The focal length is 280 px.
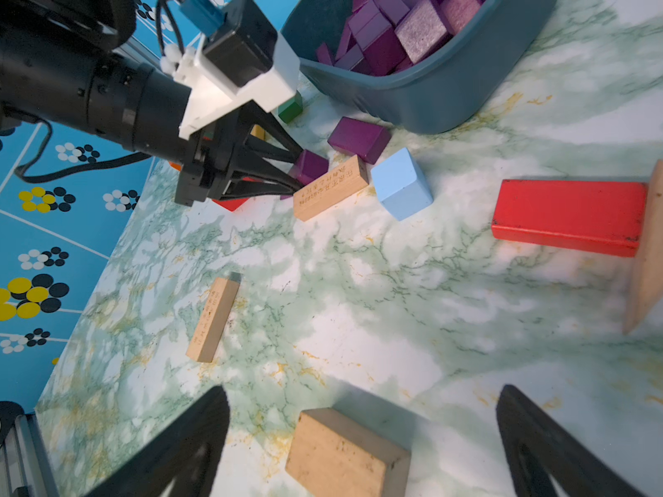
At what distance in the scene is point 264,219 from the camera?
0.30m

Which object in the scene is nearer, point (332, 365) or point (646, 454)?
point (646, 454)

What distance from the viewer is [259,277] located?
27.4 centimetres

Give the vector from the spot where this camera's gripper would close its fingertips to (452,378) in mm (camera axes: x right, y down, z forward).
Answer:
(57, 17, 50)

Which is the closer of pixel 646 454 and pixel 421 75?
pixel 646 454

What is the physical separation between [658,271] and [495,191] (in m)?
0.09

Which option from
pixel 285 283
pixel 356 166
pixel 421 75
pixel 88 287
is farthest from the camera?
pixel 88 287

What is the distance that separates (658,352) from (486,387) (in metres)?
0.07

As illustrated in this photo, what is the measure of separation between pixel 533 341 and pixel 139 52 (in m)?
0.86

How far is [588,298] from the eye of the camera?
0.12 m

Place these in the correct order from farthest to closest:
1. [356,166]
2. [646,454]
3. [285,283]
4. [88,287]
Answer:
[88,287] → [285,283] → [356,166] → [646,454]

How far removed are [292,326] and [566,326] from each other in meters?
0.18

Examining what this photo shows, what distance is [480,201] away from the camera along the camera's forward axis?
16.9 cm

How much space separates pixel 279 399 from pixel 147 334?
24.6 cm

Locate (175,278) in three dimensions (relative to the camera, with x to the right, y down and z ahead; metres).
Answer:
(-0.198, 0.036, 0.375)

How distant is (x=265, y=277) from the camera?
0.27 meters

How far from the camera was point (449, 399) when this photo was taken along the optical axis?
144mm

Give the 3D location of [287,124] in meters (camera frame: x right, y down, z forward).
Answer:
(-0.052, -0.146, 0.350)

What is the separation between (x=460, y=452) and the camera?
133mm

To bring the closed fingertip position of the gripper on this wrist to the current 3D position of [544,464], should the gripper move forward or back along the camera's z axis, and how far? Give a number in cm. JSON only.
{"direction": "back", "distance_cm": 2.9}

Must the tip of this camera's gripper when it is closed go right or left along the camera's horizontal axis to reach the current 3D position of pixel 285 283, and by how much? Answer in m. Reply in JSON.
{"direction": "left", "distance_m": 0.048}

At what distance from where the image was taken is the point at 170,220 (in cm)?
46.1

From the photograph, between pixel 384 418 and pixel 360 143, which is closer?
pixel 384 418

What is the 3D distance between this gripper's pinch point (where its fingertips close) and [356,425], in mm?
83

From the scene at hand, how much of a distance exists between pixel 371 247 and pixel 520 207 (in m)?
0.10

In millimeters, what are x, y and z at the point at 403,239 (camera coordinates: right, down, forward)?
(52, -6, 194)

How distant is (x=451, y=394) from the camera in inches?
5.67
